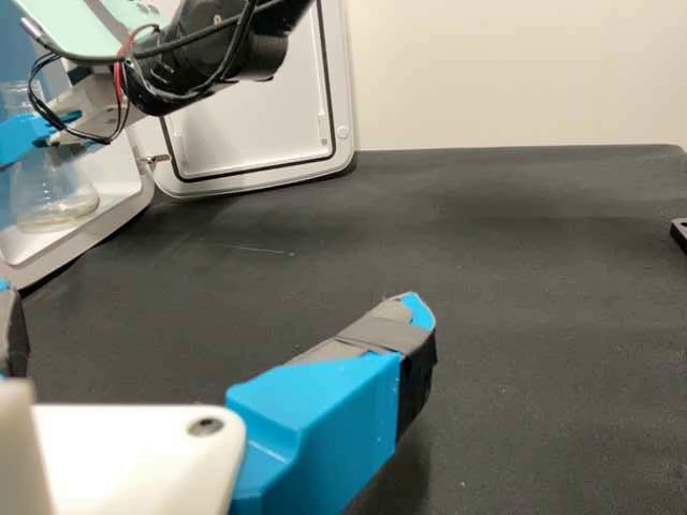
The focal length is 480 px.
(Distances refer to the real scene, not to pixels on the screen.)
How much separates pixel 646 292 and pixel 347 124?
0.42 meters

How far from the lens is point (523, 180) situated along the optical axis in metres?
0.58

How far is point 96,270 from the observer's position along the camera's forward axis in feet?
1.54

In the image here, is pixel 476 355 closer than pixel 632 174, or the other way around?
pixel 476 355

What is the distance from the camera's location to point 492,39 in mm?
657

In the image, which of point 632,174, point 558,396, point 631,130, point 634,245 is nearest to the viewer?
point 558,396

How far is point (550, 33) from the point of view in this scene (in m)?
0.64

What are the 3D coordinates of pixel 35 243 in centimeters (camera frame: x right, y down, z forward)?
(-30.0, -1.6, 48.0)

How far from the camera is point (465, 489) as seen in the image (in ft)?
0.73

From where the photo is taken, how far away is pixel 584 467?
229 millimetres

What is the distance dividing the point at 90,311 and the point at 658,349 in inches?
16.30

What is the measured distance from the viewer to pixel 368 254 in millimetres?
446

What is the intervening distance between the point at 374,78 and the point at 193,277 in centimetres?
43.4

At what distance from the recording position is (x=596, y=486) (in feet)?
0.72

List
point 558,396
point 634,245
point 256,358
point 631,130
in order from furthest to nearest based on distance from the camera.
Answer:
1. point 631,130
2. point 634,245
3. point 256,358
4. point 558,396

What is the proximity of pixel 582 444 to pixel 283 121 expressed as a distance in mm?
515

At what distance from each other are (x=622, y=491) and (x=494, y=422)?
0.203 feet

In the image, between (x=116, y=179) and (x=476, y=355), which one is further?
(x=116, y=179)

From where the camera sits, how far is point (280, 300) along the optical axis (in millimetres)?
388

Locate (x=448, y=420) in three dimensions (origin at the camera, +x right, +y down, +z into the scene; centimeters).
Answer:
(5.8, 8.7, 26.1)

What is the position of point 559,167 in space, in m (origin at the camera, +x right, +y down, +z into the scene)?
(0.276, -0.115, 0.611)

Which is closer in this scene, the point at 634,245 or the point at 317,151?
the point at 634,245

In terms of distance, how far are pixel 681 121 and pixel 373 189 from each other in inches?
16.91
